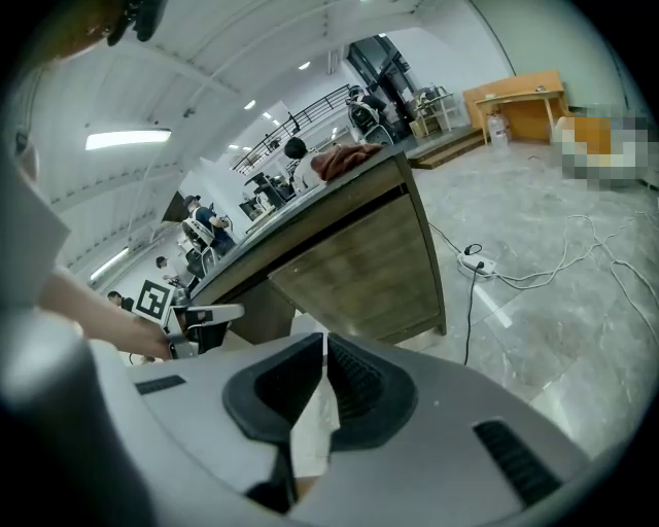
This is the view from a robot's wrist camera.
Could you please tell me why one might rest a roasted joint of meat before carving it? To help it keep its juices
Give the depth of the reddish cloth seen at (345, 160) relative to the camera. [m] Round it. roughly 0.28 m
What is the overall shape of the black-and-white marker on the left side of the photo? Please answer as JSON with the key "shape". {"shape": "square"}
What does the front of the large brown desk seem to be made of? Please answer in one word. Wood
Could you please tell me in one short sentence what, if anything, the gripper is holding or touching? The gripper seems to be holding a thin, whitish piece of material between its jaws.
